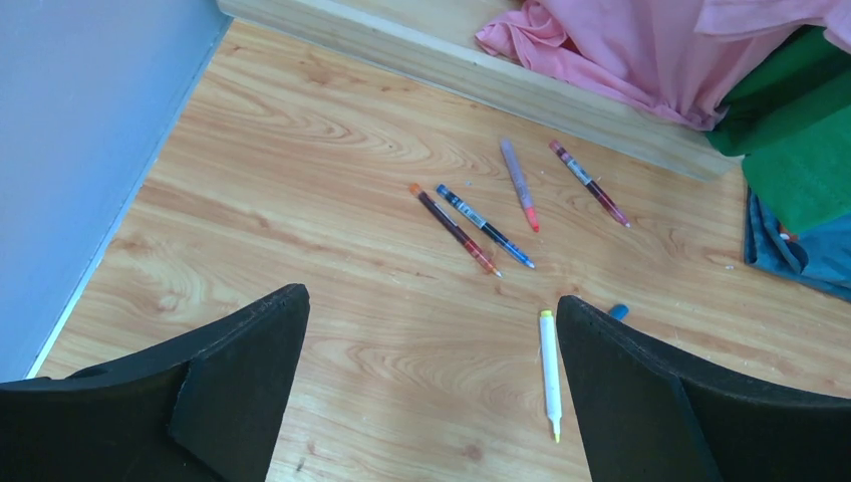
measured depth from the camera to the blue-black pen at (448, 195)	42.3 cm
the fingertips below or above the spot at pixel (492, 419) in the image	Above
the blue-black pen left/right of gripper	Right
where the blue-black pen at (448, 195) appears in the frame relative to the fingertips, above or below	Above
